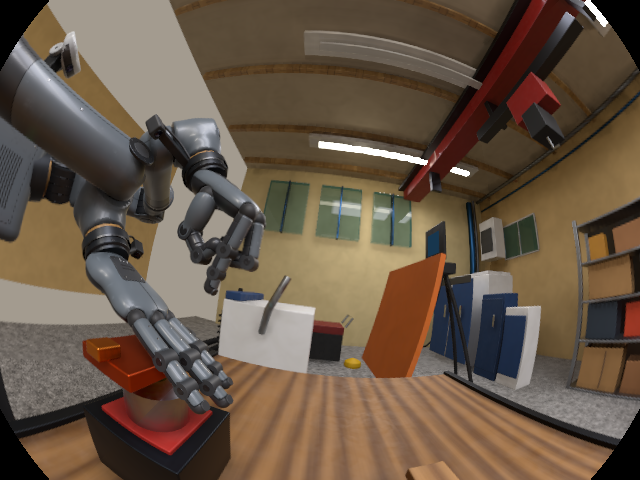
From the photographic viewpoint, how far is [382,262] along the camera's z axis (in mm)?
4908

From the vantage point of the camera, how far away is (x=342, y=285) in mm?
4777

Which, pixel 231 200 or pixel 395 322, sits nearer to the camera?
pixel 231 200

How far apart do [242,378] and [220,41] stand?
3.683 metres

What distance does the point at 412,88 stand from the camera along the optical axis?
242.8 cm

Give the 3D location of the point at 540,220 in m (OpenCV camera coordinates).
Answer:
(4.721, -0.417, 2.939)

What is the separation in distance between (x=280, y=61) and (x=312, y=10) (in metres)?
0.964

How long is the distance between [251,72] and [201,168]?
3390 millimetres

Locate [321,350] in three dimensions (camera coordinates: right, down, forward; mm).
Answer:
(23, 1722, 3100)

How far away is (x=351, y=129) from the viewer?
372.8 centimetres

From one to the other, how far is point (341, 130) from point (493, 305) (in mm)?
3903

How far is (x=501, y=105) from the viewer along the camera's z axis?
159.3 centimetres

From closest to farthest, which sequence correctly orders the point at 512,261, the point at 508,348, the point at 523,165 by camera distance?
the point at 508,348 < the point at 523,165 < the point at 512,261

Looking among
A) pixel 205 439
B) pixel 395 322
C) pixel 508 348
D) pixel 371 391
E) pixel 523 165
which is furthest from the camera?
pixel 523 165

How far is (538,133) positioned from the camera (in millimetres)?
1083

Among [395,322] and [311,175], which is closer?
[395,322]

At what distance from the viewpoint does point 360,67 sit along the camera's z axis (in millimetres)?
2366

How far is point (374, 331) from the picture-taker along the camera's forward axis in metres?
2.040

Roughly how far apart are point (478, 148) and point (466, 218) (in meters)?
2.453

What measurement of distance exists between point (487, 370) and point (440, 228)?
2.170m

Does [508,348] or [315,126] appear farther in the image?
[315,126]

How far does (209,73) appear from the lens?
2436 millimetres

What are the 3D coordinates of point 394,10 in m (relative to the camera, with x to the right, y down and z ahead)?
(0.859, -2.645, 1.391)
